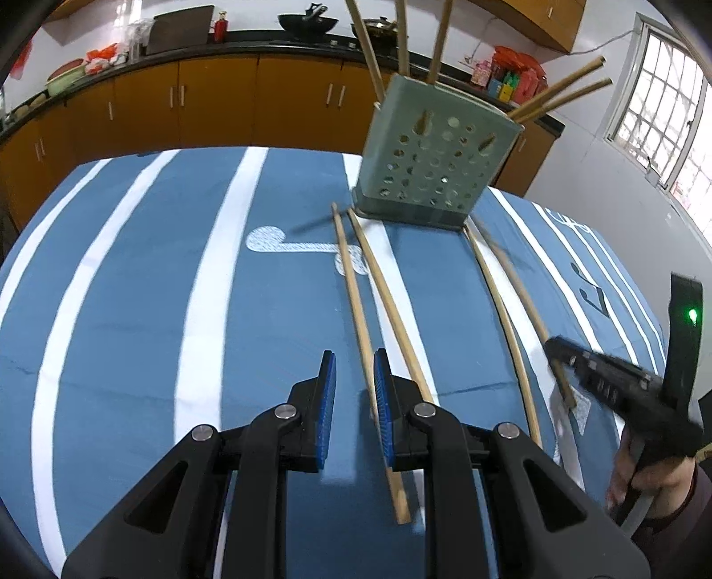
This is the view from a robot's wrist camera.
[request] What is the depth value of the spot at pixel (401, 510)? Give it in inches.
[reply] 4.3 inches.
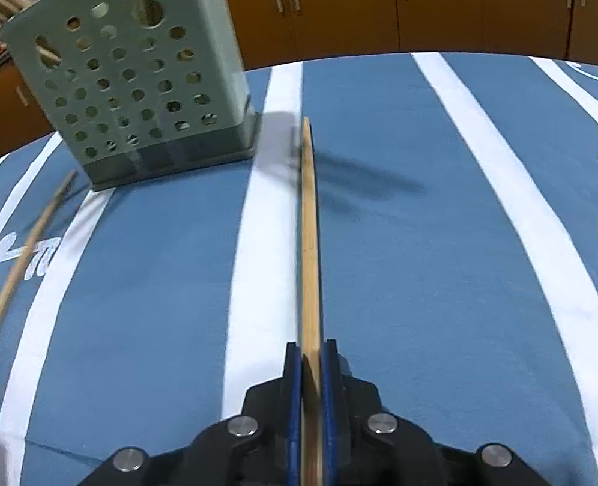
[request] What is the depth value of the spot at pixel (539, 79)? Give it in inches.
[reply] 10.1 inches.
